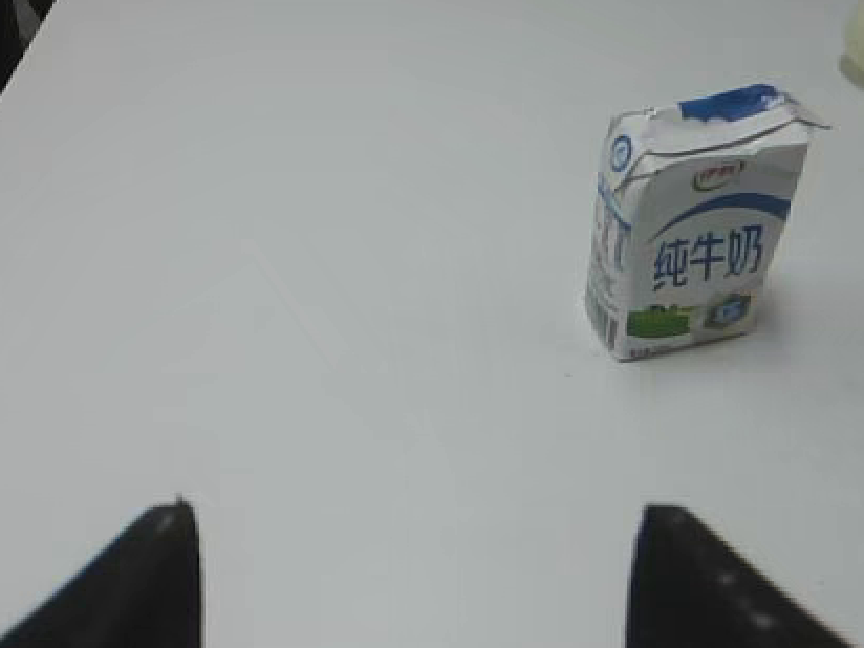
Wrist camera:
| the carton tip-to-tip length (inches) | 4.6 |
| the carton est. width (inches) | 3.1 |
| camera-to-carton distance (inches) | 15.1 |
